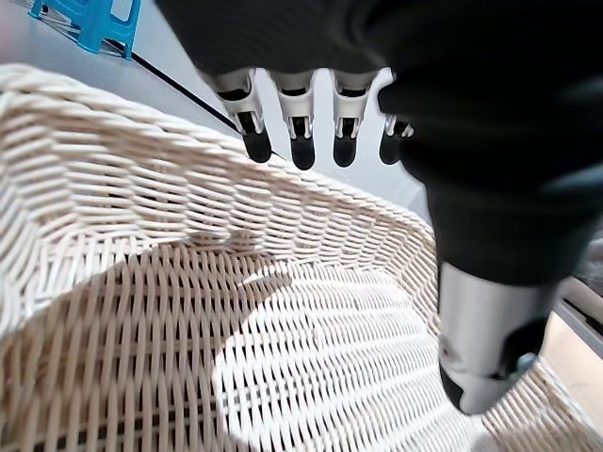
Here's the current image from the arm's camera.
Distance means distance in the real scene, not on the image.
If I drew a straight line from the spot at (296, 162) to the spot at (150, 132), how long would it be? ~7.1 centimeters
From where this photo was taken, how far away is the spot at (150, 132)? Close to 14.1 centimeters.
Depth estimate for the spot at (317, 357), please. I'd estimate 17.9 centimeters.
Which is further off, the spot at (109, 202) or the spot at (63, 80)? I think the spot at (109, 202).
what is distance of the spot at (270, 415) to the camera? 13.8 centimeters from the camera.
